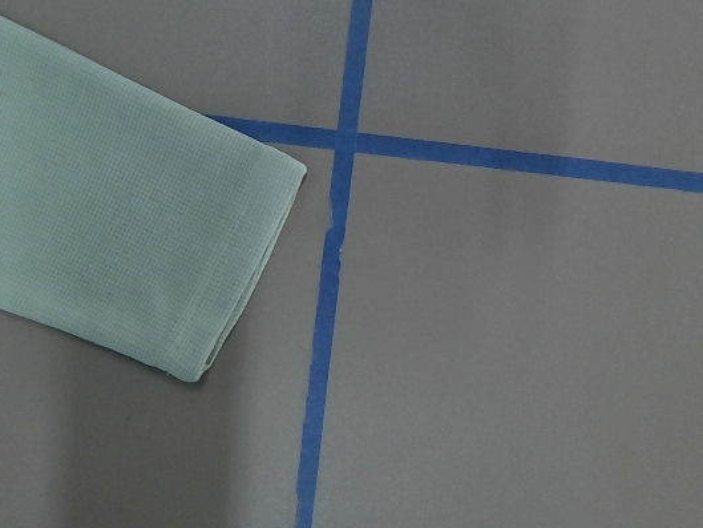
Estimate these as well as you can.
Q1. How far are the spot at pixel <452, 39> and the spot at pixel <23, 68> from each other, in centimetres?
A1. 21.1

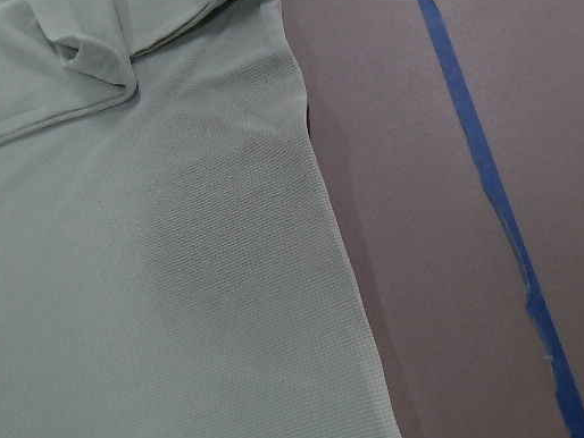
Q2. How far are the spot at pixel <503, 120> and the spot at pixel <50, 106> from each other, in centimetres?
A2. 30.4

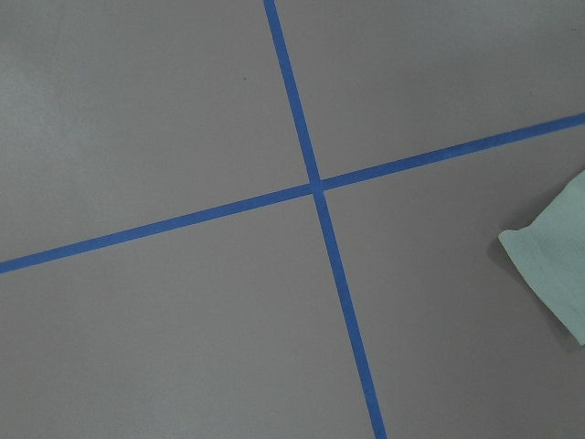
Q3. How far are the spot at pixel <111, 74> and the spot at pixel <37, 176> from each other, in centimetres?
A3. 11.9

